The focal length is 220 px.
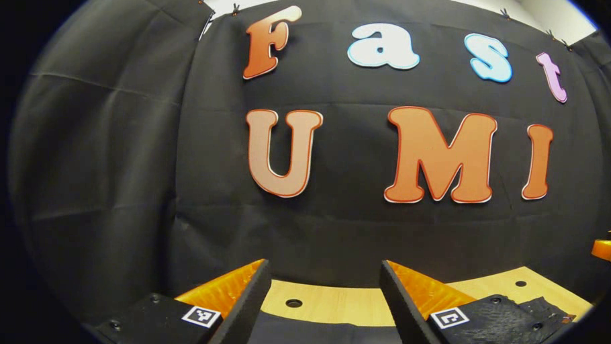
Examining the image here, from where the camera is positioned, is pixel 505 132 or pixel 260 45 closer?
pixel 505 132

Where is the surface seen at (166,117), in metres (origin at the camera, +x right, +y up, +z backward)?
(-0.588, 0.256, -0.741)

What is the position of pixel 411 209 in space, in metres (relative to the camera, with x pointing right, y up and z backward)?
(0.355, -0.144, -0.649)

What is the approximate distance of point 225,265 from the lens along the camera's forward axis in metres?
0.844

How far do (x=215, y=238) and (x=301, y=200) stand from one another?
44.1cm

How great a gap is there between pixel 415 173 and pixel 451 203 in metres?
0.196

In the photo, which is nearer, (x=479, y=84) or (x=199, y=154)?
(x=479, y=84)

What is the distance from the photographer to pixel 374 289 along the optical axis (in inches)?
28.76

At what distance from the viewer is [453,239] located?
0.624 meters

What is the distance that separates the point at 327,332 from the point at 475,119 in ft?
2.937

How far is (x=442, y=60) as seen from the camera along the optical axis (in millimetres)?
564

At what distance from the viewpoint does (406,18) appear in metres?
0.589

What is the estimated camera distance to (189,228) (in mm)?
808

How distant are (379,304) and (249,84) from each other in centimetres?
111.2

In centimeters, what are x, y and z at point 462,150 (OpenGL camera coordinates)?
(50.9, 8.0, -56.4)

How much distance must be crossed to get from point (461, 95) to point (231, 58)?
956 mm

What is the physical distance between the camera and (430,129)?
1.926ft

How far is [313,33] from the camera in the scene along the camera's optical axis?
0.716 meters

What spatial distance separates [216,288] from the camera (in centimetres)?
10.0

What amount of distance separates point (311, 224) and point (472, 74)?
88.5cm

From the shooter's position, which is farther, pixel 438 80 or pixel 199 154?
pixel 199 154
